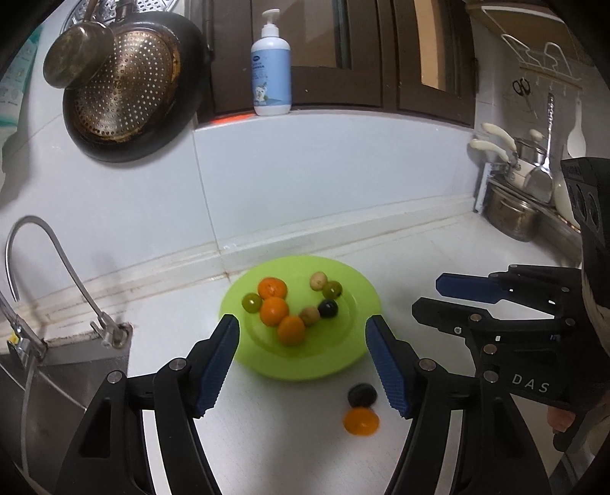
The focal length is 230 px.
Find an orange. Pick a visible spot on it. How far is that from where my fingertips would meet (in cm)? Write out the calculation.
Where the fingertips would meet: at (301, 319), depth ≈ 13.1 cm
Orange: at (274, 310), depth ≈ 28.3 cm
Forward = object depth - fingertip depth = 28.3 - 13.1 = 15.2 cm
Right of the fingertips ≈ -3.4 cm
Down from the fingertips ≈ 2.9 cm
Distance = sqrt(forward^2 + right^2 + down^2) = sqrt(15.2^2 + (-3.4)^2 + 2.9^2) = 15.8 cm
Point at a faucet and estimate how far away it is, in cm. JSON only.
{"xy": [113, 334], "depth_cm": 27.2}
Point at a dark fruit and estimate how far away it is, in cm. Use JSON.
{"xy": [363, 394], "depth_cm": 20.0}
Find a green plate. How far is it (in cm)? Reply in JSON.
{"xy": [333, 342], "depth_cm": 27.4}
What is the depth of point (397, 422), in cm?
18.7
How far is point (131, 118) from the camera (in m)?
0.189
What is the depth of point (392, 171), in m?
0.422
